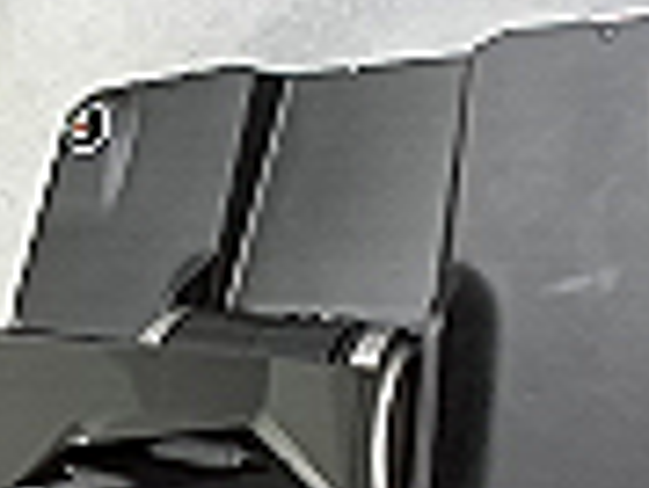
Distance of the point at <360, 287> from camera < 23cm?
no
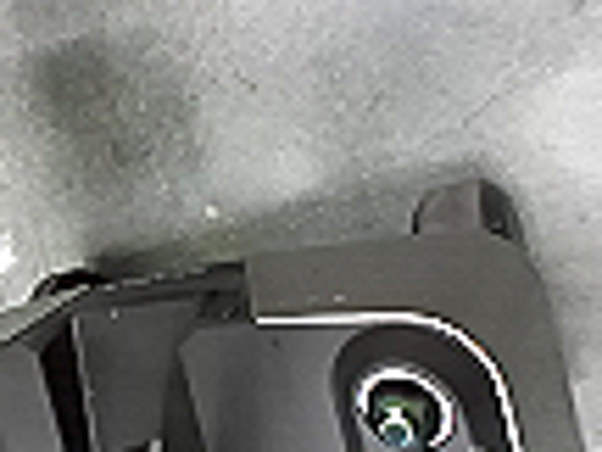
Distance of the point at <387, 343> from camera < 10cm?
no
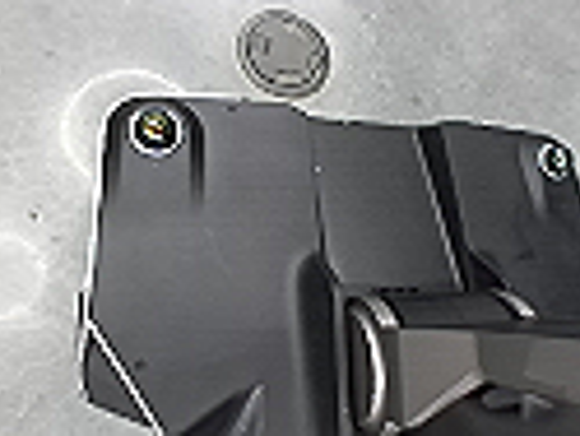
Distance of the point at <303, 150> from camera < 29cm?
no
